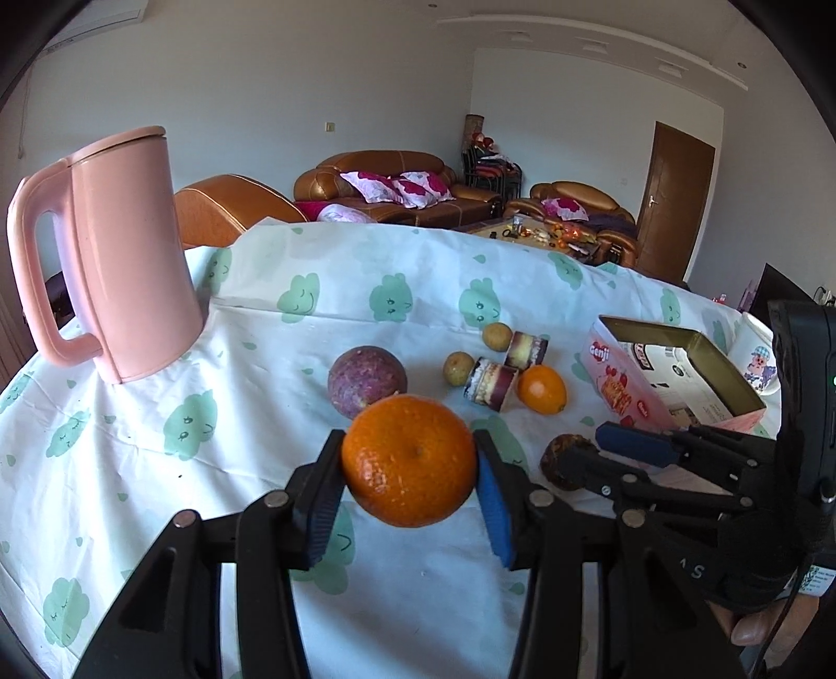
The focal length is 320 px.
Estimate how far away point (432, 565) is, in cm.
13.6
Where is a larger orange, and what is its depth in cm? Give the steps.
Location: (407, 451)
Edge pixels: (345, 477), (473, 442)
Size in pixels = sqrt((473 - 345)^2 + (477 - 442)^2) = 133 px
Real size: about 4.3 cm
Depth = focal length * real size / size in pixels = 320 * 4.3 / 133 = 10.3 cm
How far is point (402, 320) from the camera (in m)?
0.30
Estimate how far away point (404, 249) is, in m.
0.34
